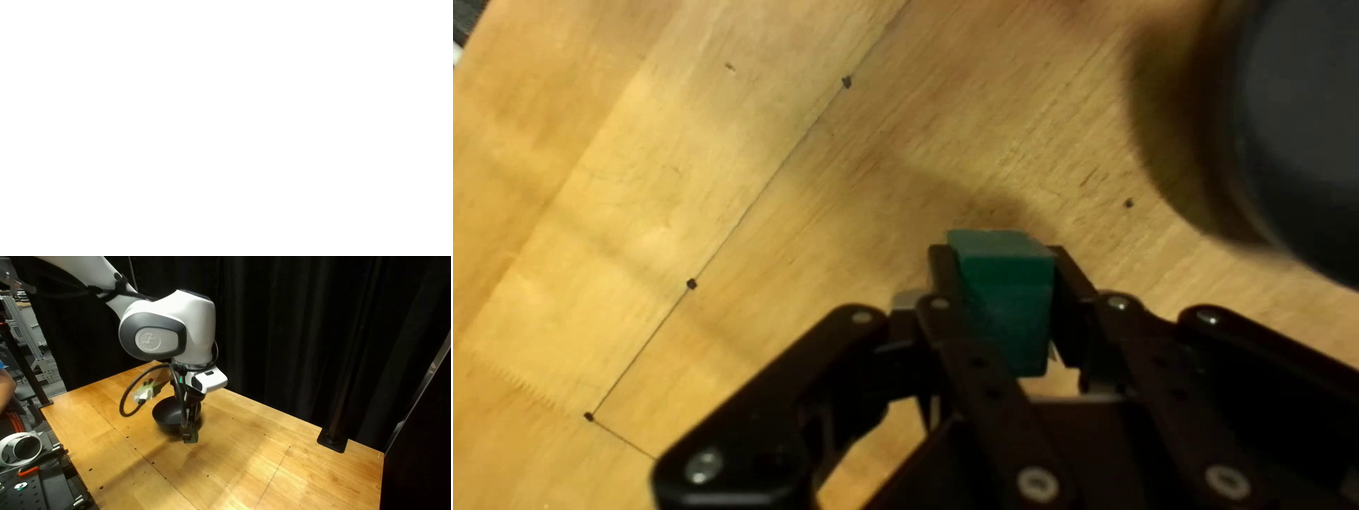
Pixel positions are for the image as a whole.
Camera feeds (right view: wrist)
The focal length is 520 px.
The green cube at pixel (1010, 304) has a depth from the camera of 150 millimeters.
The depth of the spot at (1169, 274) is 242 millimeters.
As far as I can tell, the spot at (530, 27) is 236 millimeters from the camera.
The distance between the lens and the spot at (1078, 422) is 93 millimeters.
The distance separating the green cube at pixel (1010, 304) and the spot at (1078, 422) is roughly 59 millimeters.
Of the spot at (558, 102) and the spot at (547, 424), the camera is closer to the spot at (558, 102).
